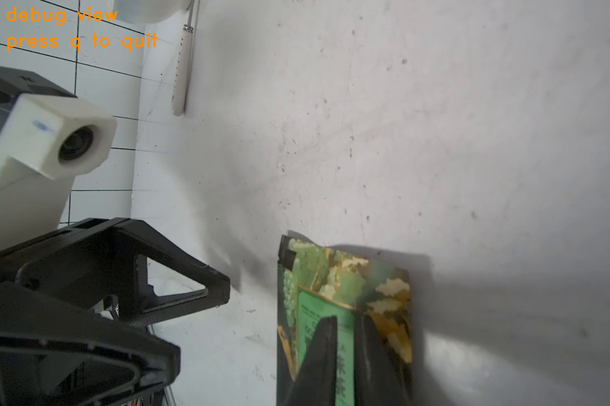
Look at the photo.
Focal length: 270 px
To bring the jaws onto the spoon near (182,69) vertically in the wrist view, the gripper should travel five centimetres up.
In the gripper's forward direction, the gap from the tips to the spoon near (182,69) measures twenty-four centimetres.
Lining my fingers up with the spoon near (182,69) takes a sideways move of seventeen centimetres to the left.
